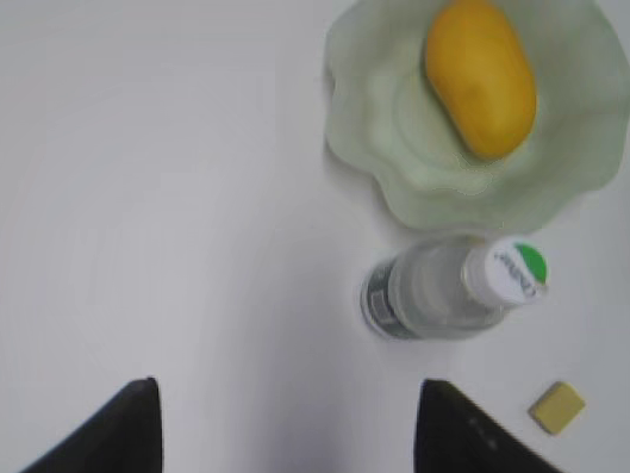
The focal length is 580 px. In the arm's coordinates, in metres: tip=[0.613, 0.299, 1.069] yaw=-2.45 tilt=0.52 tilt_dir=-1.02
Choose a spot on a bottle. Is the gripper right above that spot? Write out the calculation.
Bottle: pixel (450, 288)
Spot straight below the gripper: (247, 370)
Offset right in the image ≈ 0.098 m
Offset up in the image ≈ 0.045 m
Image right, in the arm's axes = (cos(yaw), sin(yaw)) = (cos(-2.45), sin(-2.45)) = (-0.770, -0.638)
Image up, in the arm's axes = (-sin(yaw), cos(yaw)) = (0.638, -0.770)
Move = offset right * image right + offset up * image up = 0.098 * (-0.770, -0.638) + 0.045 * (0.638, -0.770) = (-0.047, -0.097) m
New position = tip + move = (0.613, 0.299) + (-0.047, -0.097) = (0.566, 0.202) m
Distance to move = sqrt((-0.047)^2 + (-0.097)^2) = 0.108 m
Lined up (within 0.02 m)? 0.108 >= 0.02, so no
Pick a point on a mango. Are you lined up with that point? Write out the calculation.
Mango: pixel (478, 66)
Spot straight below the gripper: (247, 370)
Offset right in the image ≈ 0.152 m
Offset up in the image ≈ 0.205 m
Image right, in the arm's axes = (cos(yaw), sin(yaw)) = (cos(-2.45), sin(-2.45)) = (-0.770, -0.638)
Image up, in the arm's axes = (-sin(yaw), cos(yaw)) = (0.638, -0.770)
Move = offset right * image right + offset up * image up = 0.152 * (-0.770, -0.638) + 0.205 * (0.638, -0.770) = (0.014, -0.255) m
New position = tip + move = (0.613, 0.299) + (0.014, -0.255) = (0.627, 0.044) m
Distance to move = sqrt(0.014^2 + (-0.255)^2) = 0.255 m
Lined up (within 0.02 m)? 0.255 >= 0.02, so no
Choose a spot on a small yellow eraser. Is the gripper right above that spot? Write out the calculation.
Small yellow eraser: pixel (559, 405)
Spot straight below the gripper: (247, 370)
Offset right in the image ≈ 0.215 m
Offset up in the image ≈ -0.022 m
Image right, in the arm's axes = (cos(yaw), sin(yaw)) = (cos(-2.45), sin(-2.45)) = (-0.770, -0.638)
Image up, in the arm's axes = (-sin(yaw), cos(yaw)) = (0.638, -0.770)
Move = offset right * image right + offset up * image up = 0.215 * (-0.770, -0.638) + (-0.022) * (0.638, -0.770) = (-0.180, -0.120) m
New position = tip + move = (0.613, 0.299) + (-0.180, -0.120) = (0.433, 0.179) m
Distance to move = sqrt((-0.180)^2 + (-0.120)^2) = 0.216 m
Lined up (within 0.02 m)? 0.216 >= 0.02, so no
